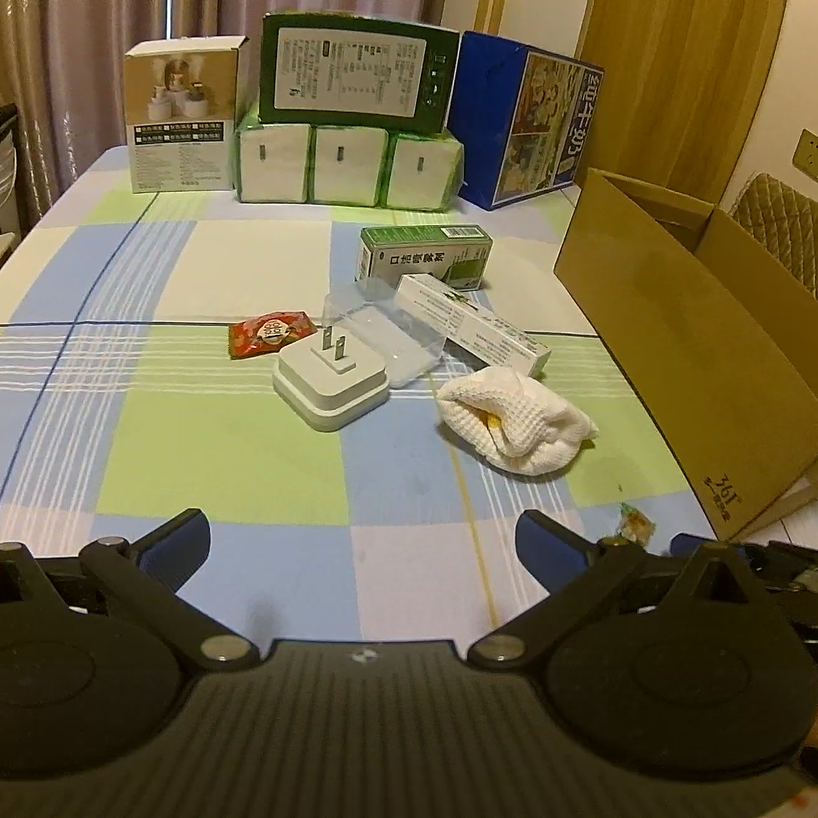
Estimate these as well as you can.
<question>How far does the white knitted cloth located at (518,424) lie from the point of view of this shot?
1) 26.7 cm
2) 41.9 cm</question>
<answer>1) 26.7 cm</answer>
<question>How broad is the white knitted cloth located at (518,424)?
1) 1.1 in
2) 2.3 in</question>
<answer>2) 2.3 in</answer>
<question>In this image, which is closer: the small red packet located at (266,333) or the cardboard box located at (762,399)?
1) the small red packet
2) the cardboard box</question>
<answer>2) the cardboard box</answer>
